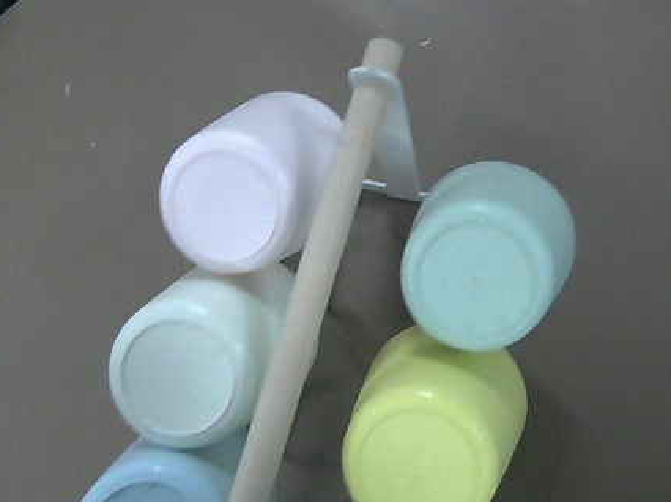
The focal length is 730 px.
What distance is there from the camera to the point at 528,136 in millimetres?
435

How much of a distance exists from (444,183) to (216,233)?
102 millimetres

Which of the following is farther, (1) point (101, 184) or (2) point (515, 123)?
(1) point (101, 184)

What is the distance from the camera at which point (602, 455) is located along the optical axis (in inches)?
15.43

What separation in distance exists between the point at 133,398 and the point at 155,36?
291 millimetres

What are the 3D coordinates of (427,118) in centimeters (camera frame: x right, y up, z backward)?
(5.7, 8.1, -44.8)

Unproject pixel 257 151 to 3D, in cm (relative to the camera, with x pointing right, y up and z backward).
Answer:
(-3.0, 3.8, -28.6)

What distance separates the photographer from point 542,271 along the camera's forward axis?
0.862 ft

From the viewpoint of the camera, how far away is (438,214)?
274 millimetres

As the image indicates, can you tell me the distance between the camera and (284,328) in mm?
259

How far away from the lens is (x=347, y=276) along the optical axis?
1.432ft

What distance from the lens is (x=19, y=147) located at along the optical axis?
491 mm

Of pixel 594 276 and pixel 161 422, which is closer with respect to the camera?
pixel 161 422

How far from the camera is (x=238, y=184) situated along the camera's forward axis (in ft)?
0.946

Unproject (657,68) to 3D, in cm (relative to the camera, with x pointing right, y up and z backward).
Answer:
(19.3, 11.0, -42.9)

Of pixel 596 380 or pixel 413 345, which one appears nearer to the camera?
pixel 413 345

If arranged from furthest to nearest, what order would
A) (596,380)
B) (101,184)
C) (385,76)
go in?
(101,184) → (596,380) → (385,76)

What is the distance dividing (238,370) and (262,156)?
8.2 centimetres

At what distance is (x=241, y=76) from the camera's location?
475mm

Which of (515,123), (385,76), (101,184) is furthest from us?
(101,184)

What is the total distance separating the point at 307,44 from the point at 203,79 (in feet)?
0.230

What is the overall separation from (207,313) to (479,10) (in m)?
0.286

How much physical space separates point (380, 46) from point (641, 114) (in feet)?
0.726
